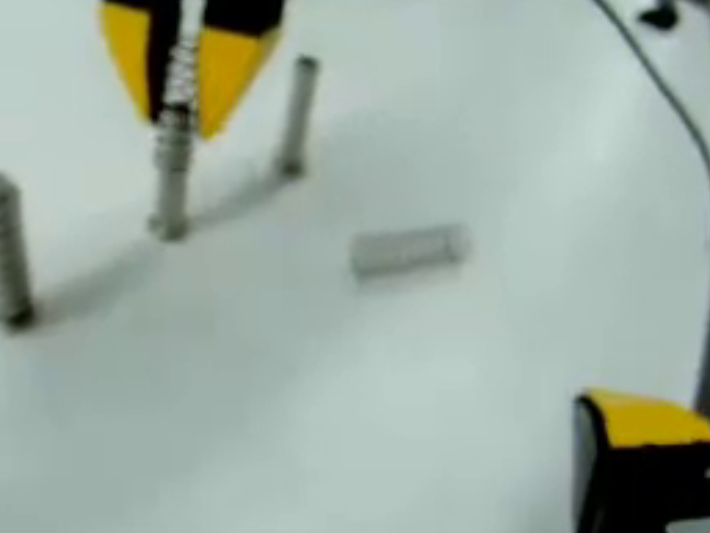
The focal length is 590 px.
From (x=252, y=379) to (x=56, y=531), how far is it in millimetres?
80

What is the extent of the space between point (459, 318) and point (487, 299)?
20mm

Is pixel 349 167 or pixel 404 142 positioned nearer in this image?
pixel 349 167

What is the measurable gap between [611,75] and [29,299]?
574mm

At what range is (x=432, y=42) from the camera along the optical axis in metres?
0.50

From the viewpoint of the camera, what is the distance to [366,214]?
273 mm

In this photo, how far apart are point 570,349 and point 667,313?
74mm

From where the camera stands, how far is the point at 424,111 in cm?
37.5

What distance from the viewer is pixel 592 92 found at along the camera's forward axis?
0.49m

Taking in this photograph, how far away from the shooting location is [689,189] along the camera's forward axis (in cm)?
38.0

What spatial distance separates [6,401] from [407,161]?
23.6 centimetres

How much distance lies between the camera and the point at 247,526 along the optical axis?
0.15 m

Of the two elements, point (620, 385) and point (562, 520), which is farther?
point (620, 385)

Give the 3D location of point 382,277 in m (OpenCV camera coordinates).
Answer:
(0.011, 0.005, 0.242)

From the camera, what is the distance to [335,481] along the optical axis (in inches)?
6.60

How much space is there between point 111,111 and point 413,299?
19.1cm

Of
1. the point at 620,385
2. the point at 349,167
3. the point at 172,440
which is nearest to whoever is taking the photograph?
the point at 172,440

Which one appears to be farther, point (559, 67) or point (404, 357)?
point (559, 67)

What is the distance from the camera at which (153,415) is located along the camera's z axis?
168 millimetres

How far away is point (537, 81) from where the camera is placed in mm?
480

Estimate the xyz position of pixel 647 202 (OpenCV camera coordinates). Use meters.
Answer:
(0.192, -0.031, 0.349)

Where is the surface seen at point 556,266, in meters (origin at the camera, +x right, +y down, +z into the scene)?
(0.098, 0.004, 0.275)

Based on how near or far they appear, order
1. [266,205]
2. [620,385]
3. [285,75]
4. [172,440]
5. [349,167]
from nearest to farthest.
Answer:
[172,440]
[620,385]
[266,205]
[349,167]
[285,75]
